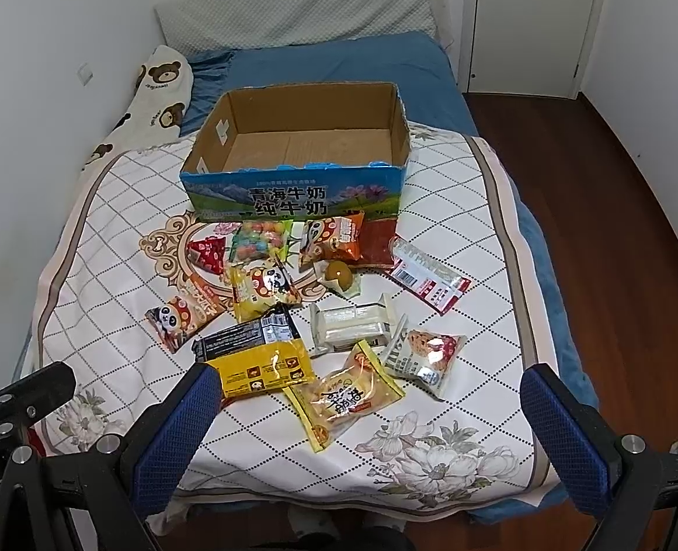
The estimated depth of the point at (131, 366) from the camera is 0.483 metres.
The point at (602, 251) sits 1.347 metres from the camera.
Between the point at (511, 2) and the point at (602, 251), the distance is 1.460 metres.
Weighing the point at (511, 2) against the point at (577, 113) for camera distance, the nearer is the point at (511, 2).
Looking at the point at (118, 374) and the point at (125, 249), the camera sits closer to the point at (118, 374).
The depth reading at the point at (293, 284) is 0.530 metres.
